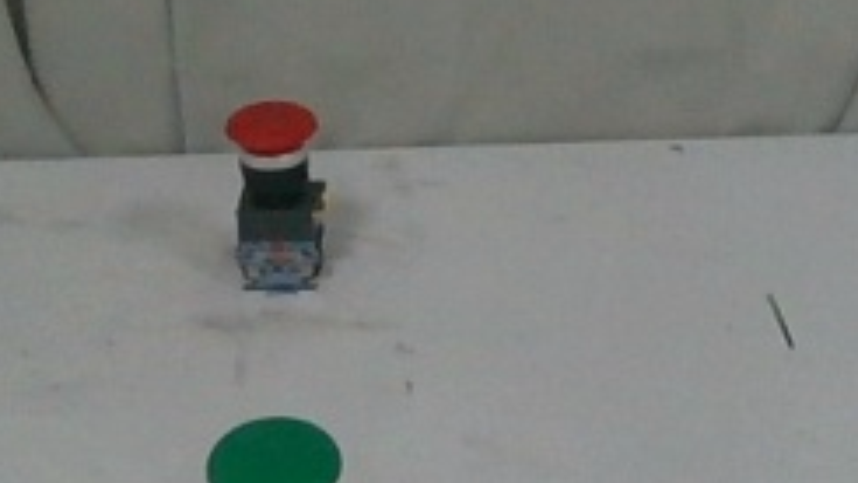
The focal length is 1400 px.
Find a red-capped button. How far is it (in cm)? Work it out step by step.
Pixel: (271, 131)
Opposite edges: (225, 129), (316, 129)
Size in pixels = 316 - 225 = 91 px
Physical size ≈ 3.8 cm
Depth = focal length * physical size / size in pixels = 1400 * 3.8 / 91 = 58.5 cm
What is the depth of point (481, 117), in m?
0.699
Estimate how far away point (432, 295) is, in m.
0.600
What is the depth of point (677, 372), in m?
0.551
